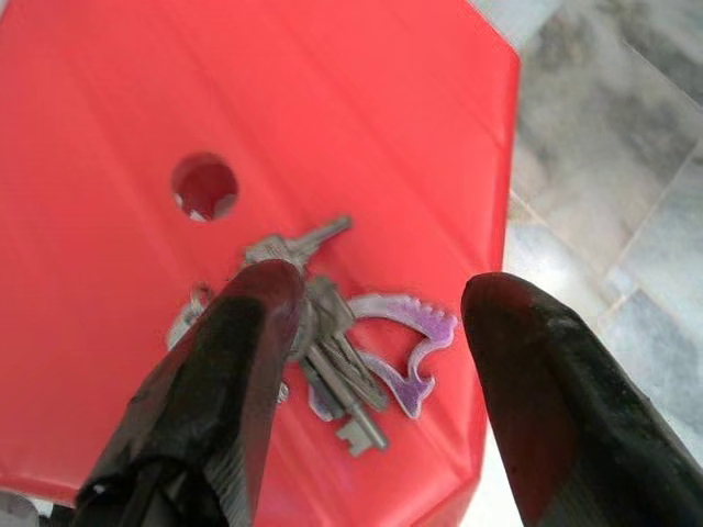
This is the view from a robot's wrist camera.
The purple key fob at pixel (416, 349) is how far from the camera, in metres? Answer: 0.17 m.
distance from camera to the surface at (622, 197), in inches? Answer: 26 in.
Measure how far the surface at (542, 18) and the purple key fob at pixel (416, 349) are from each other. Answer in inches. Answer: 31 in.
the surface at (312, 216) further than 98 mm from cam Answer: Yes.
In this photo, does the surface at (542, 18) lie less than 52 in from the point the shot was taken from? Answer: Yes.
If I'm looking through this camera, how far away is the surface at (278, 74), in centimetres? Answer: 21 cm.
